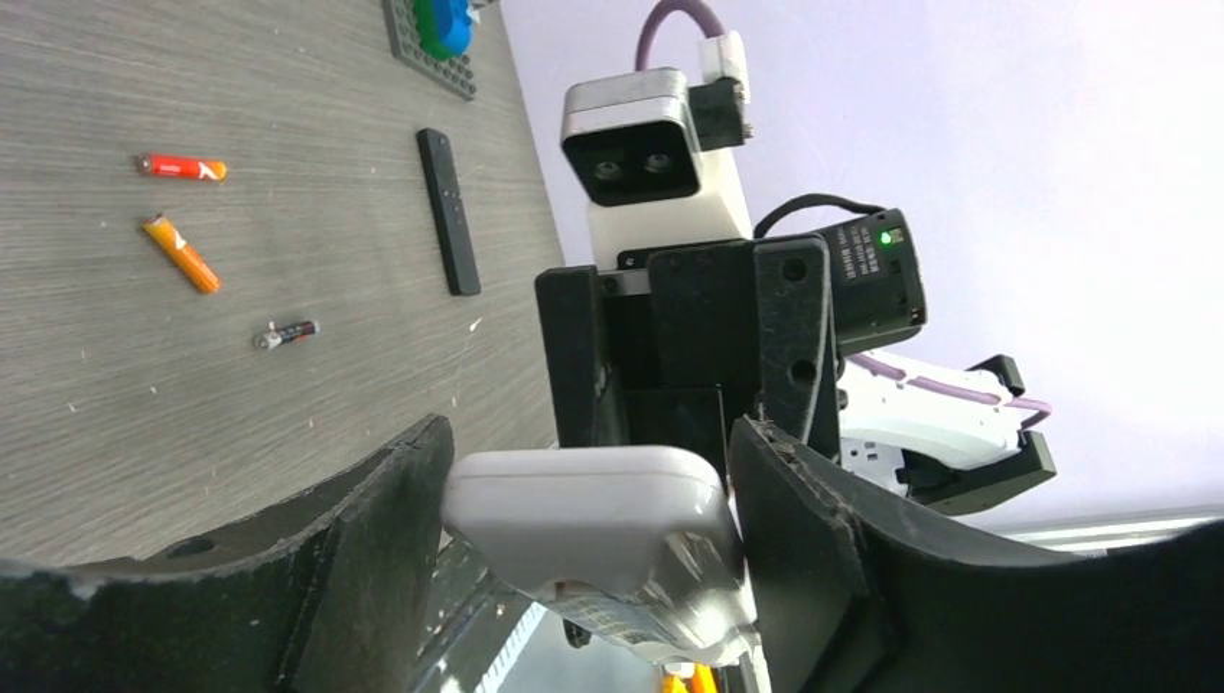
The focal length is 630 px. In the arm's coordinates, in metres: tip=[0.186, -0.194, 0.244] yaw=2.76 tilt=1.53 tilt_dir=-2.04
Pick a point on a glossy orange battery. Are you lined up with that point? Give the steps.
Glossy orange battery: pixel (159, 227)
Spot straight below the gripper: left of the picture
Offset right in the picture ~ -0.004 m
Offset up in the picture ~ 0.148 m
Picture right, in the arm's axes = (cos(yaw), sin(yaw)) = (cos(2.76), sin(2.76)) = (-0.928, 0.372)
Picture up, in the arm's axes = (-sin(yaw), cos(yaw)) = (-0.372, -0.928)
Move = offset right * picture right + offset up * picture up = -0.004 * (-0.928, 0.372) + 0.148 * (-0.372, -0.928) = (-0.051, -0.139) m
Goal = tip + move = (0.186, -0.194) + (-0.051, -0.139) = (0.135, -0.333) m
Length of the move = sqrt((-0.051)**2 + (-0.139)**2) = 0.148 m
Lined up (within 0.02 m)? 0.148 >= 0.02, so no
